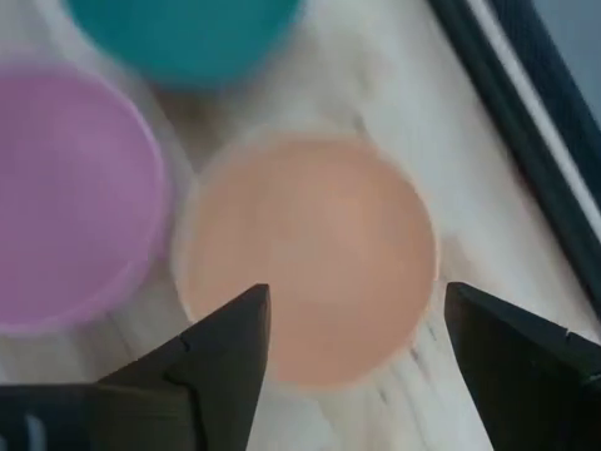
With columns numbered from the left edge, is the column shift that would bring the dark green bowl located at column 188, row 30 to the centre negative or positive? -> Positive.
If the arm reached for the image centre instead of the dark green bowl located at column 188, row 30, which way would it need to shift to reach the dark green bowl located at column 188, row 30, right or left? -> Left.
